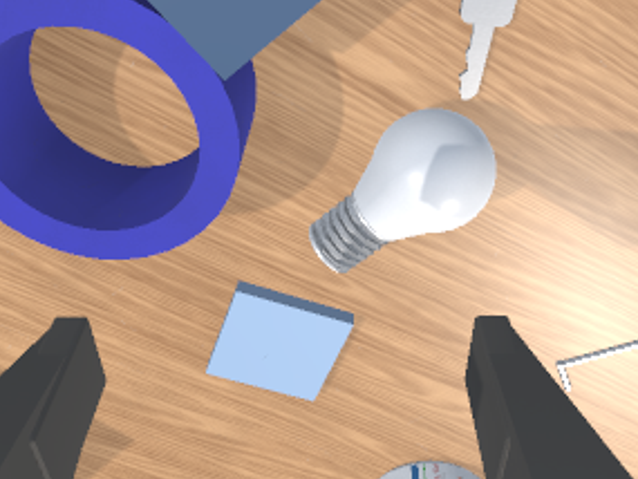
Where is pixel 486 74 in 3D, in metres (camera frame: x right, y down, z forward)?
(0.066, -0.065, 0.249)

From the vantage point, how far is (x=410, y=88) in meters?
0.254

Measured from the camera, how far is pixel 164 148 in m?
0.274

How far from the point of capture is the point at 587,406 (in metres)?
0.359

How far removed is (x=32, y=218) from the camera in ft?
0.784

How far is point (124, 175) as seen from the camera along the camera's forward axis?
0.273 meters

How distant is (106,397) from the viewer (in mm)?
367

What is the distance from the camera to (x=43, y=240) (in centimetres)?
24.5

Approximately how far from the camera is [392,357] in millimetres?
342

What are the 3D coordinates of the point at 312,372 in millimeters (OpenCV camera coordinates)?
(-3, 68, 339)

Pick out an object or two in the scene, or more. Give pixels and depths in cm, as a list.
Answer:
- bulb (410, 186): 22.9 cm
- tile (278, 341): 32.6 cm
- key (484, 19): 23.3 cm
